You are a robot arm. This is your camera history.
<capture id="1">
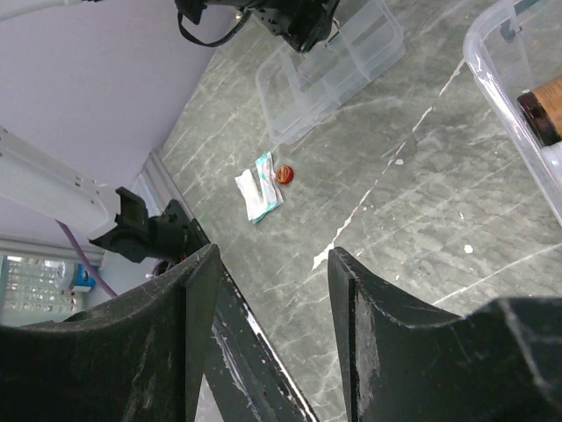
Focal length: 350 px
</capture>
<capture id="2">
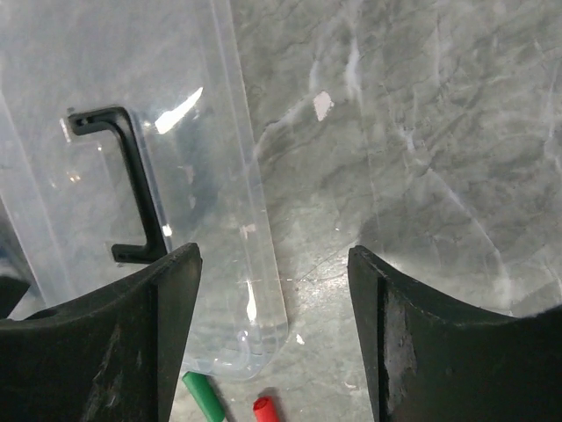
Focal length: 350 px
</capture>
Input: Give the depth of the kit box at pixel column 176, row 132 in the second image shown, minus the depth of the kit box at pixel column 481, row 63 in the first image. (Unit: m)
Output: -0.028
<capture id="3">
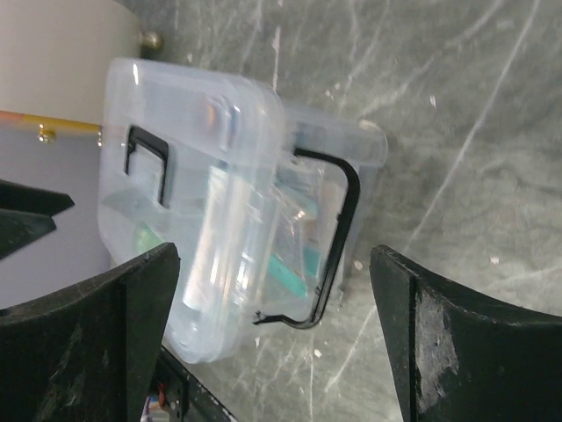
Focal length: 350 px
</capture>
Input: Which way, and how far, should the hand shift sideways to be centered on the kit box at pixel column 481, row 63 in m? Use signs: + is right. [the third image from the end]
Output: +0.117
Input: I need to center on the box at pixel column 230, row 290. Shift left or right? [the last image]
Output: left
